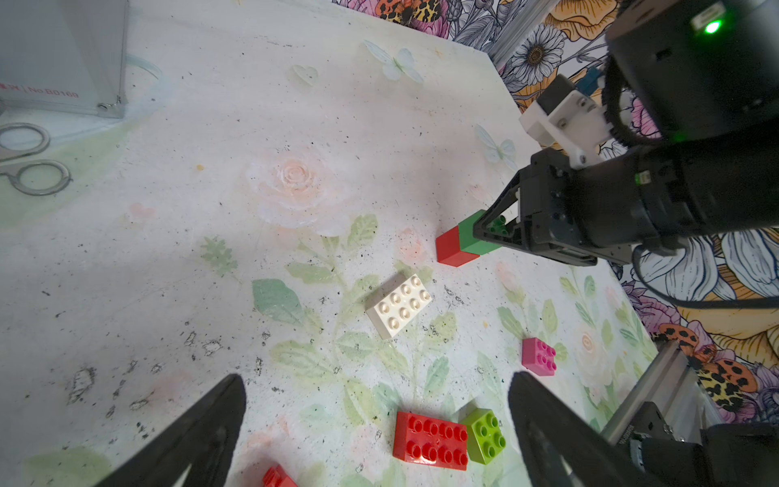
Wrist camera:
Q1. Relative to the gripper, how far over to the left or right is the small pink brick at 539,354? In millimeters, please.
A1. Roughly 192 mm right for the small pink brick at 539,354.

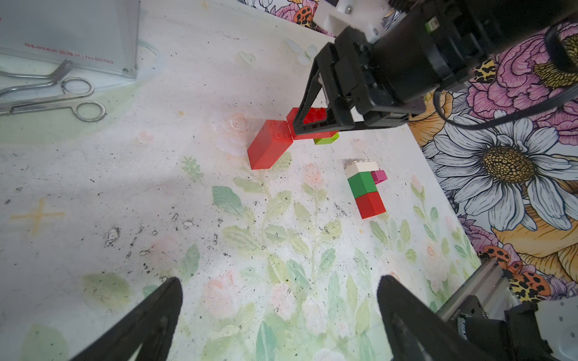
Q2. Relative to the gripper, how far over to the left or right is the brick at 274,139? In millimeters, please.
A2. Roughly 11 mm left for the brick at 274,139.

